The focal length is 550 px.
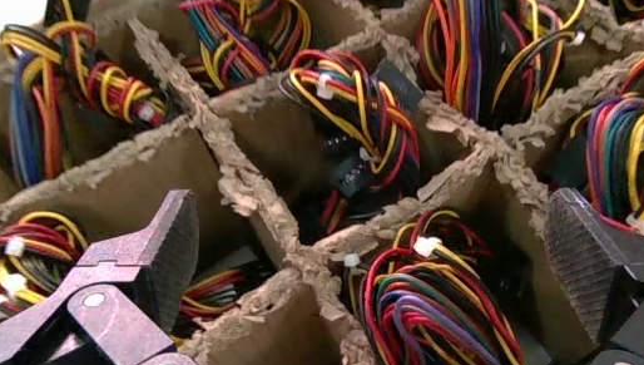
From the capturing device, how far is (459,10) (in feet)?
0.68

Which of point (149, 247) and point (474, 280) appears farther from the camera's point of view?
point (474, 280)

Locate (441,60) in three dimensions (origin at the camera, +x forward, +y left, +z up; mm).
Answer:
(256, -56, 57)

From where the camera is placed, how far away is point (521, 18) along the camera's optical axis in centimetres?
25.0

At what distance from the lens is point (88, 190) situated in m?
0.23

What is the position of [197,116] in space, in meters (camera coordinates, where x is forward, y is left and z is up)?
(0.228, 0.052, 0.028)

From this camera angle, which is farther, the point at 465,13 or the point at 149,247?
the point at 465,13

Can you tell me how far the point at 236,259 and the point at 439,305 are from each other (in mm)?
142

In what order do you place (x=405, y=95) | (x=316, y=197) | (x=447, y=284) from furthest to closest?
1. (x=316, y=197)
2. (x=405, y=95)
3. (x=447, y=284)

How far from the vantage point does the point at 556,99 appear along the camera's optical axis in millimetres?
229

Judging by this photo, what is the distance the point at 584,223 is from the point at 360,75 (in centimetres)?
9.8

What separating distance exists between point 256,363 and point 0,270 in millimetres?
93

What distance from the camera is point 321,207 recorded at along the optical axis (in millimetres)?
287

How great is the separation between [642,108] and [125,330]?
189 millimetres

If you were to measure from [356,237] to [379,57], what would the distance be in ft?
0.31

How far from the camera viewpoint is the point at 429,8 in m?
0.26

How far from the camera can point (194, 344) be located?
186 mm

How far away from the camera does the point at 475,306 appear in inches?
7.74

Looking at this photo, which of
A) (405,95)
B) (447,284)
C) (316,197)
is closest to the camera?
(447,284)

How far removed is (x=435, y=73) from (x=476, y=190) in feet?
0.22

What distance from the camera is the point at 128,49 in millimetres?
264

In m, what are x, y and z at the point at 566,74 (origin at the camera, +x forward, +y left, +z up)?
(0.277, -0.126, 0.055)

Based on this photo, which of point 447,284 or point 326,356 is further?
point 326,356
